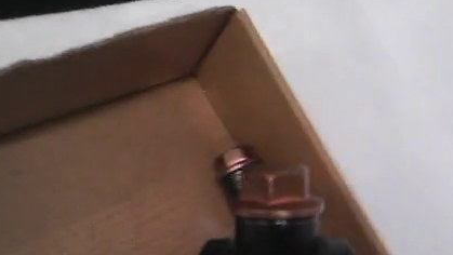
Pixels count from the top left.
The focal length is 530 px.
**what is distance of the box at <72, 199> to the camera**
17.3 cm.

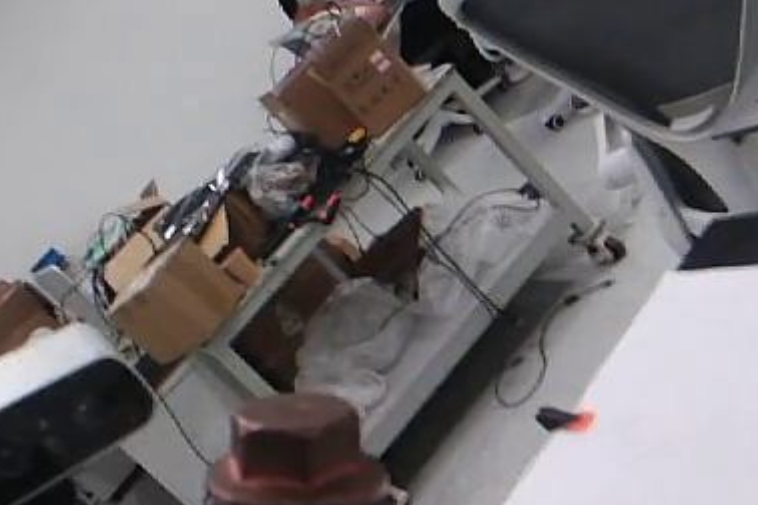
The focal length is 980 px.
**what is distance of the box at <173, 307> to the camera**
223.1 cm.

